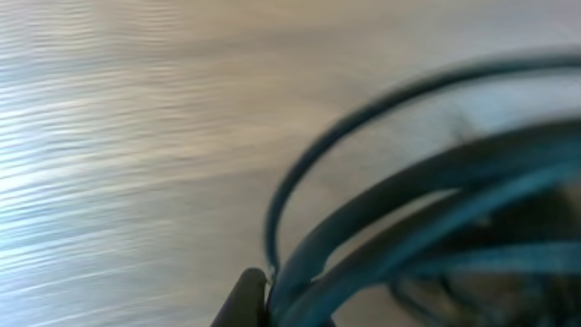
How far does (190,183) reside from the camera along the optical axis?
204 mm

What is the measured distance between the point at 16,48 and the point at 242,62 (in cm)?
9.5

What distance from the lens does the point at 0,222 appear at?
18.7 cm

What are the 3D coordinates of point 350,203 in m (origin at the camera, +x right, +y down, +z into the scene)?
(0.027, 0.018, 0.219)

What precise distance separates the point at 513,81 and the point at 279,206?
13.6cm

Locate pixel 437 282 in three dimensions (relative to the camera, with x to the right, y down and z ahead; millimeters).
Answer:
(72, 58, 236)

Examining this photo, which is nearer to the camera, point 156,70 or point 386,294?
point 156,70

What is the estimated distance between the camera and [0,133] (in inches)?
7.38

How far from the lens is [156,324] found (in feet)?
0.657

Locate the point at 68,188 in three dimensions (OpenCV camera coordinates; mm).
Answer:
(-92, 10, 193)

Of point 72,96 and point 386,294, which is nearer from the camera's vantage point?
point 72,96

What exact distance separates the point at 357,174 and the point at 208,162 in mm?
69

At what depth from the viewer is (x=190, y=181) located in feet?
0.668

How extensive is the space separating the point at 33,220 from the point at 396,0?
7.51 inches

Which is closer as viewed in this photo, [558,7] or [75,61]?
[75,61]

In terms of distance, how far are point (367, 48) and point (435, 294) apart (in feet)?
0.407

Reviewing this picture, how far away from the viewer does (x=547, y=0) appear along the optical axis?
0.244m

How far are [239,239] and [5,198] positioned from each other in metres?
0.097

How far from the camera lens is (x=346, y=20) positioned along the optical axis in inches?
8.65

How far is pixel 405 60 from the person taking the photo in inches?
8.89

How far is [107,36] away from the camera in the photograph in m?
0.197
